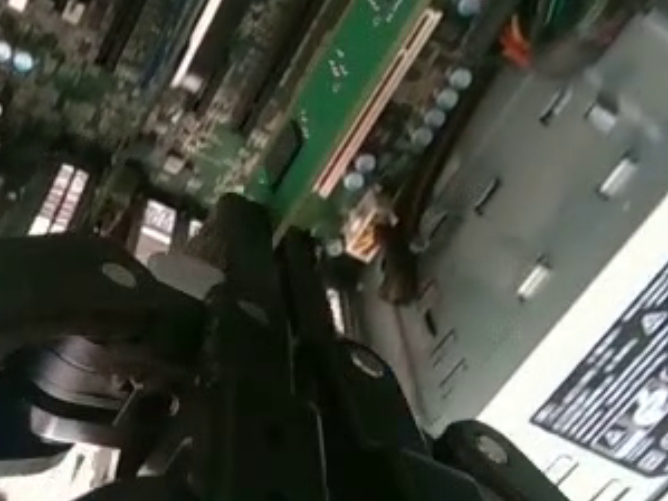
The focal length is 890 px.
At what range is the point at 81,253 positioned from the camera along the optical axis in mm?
114

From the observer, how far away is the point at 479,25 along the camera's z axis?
0.355m

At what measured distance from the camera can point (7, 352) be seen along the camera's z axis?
9.5 cm

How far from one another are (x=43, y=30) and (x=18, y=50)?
14 millimetres

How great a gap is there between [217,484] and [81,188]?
29.1 centimetres

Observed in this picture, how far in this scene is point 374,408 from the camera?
0.122 metres

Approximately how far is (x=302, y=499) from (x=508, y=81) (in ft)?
0.971

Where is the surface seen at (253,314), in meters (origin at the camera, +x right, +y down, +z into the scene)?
(-0.012, 0.009, 0.126)

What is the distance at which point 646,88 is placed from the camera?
274 millimetres

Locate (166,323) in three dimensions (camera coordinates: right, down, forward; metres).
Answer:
(-0.023, 0.010, 0.120)

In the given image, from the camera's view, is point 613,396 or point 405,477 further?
point 613,396

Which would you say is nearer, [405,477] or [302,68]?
[405,477]

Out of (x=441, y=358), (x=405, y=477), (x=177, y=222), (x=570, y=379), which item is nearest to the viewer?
(x=405, y=477)

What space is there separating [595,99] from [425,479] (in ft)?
0.729

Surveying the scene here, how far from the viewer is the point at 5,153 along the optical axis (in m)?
0.366

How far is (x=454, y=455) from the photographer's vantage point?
123 mm

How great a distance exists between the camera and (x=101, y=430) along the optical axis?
0.110m

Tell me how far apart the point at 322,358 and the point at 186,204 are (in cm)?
26.8

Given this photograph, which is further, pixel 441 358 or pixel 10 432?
pixel 441 358

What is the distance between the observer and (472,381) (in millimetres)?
286

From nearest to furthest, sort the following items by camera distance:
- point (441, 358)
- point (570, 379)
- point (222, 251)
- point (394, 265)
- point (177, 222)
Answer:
point (222, 251)
point (570, 379)
point (441, 358)
point (394, 265)
point (177, 222)

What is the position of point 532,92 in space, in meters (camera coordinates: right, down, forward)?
(0.071, -0.057, 0.339)

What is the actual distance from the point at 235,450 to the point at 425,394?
0.226 metres
